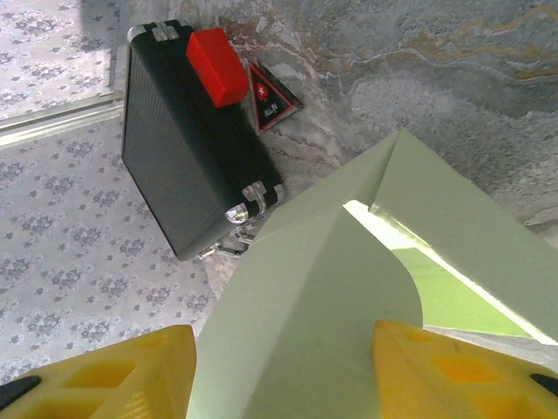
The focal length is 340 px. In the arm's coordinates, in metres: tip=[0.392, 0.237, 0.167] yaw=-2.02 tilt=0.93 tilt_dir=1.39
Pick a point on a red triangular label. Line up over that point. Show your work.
Red triangular label: pixel (274, 102)
Where the gripper would land: (456, 213)
Gap right in the picture ≈ -0.179 m
Gap up in the picture ≈ -0.015 m (measured parallel to the ground, though from here the point appears above the landing spot)
Picture right, in the arm's axes = (cos(yaw), sin(yaw)) = (cos(-2.02), sin(-2.02)) = (-0.434, -0.901)
Picture up, in the arm's axes = (-sin(yaw), cos(yaw)) = (0.901, -0.434)
Move = gap right × picture right + gap up × picture up = -0.179 × (-0.434, -0.901) + (-0.015) × (0.901, -0.434) = (0.064, 0.168) m
Target = tip + move = (0.392, 0.237) + (0.064, 0.168) = (0.456, 0.405) m
Distance to move = √(0.064² + 0.168²) = 0.180 m
Lined up to begin with (within 0.02 m)? 0.180 ≥ 0.02, so no
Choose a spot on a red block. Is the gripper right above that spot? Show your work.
Red block: pixel (215, 63)
Where the gripper would land: (456, 213)
Gap right in the picture ≈ -0.237 m
Gap up in the picture ≈ 0.008 m
Picture right, in the arm's axes = (cos(yaw), sin(yaw)) = (cos(-2.02), sin(-2.02)) = (-0.434, -0.901)
Picture up, in the arm's axes = (-sin(yaw), cos(yaw)) = (0.901, -0.434)
Move = gap right × picture right + gap up × picture up = -0.237 × (-0.434, -0.901) + 0.008 × (0.901, -0.434) = (0.110, 0.210) m
Target = tip + move = (0.392, 0.237) + (0.110, 0.210) = (0.502, 0.447) m
Distance to move = √(0.110² + 0.210²) = 0.237 m
Lined up (within 0.02 m)? 0.237 ≥ 0.02, so no
